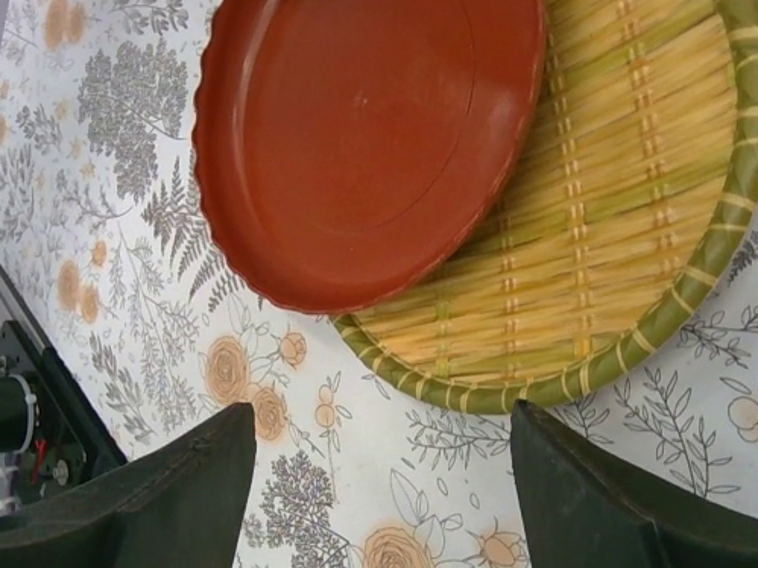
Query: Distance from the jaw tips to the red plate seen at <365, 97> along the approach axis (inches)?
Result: ~5.6 inches
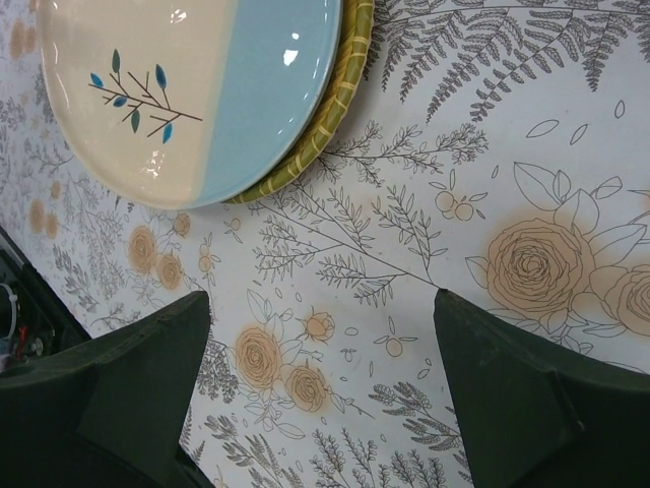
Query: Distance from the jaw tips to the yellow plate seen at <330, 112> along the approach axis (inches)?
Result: ~3.7 inches
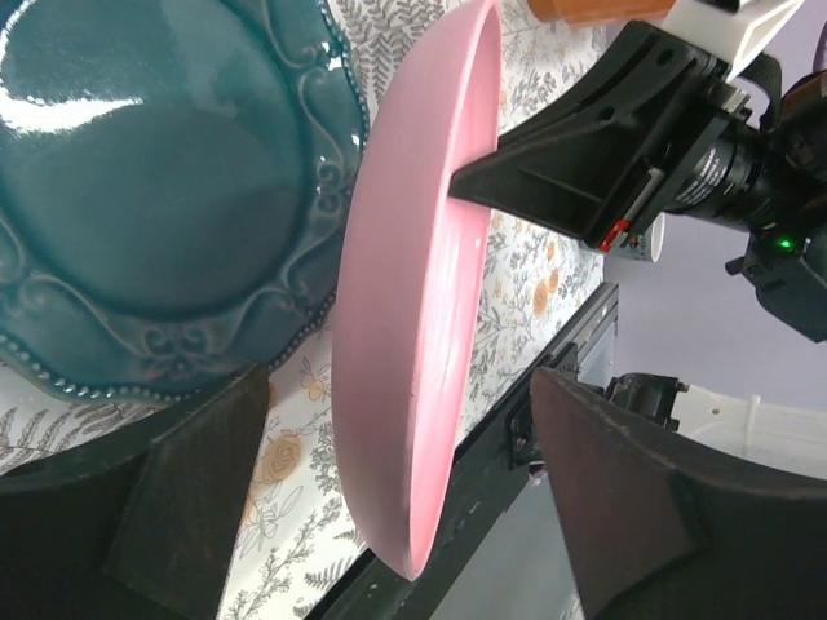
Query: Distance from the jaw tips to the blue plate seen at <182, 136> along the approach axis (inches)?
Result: ~4.2 inches
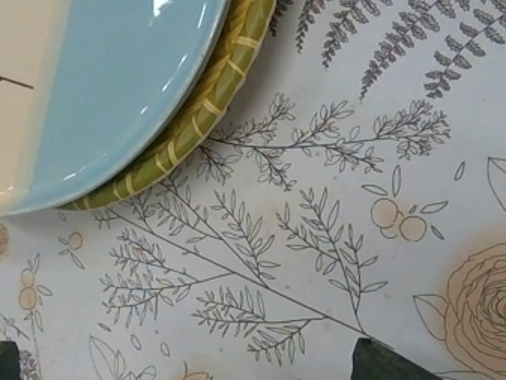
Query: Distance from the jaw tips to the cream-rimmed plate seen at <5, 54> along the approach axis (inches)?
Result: ~5.4 inches
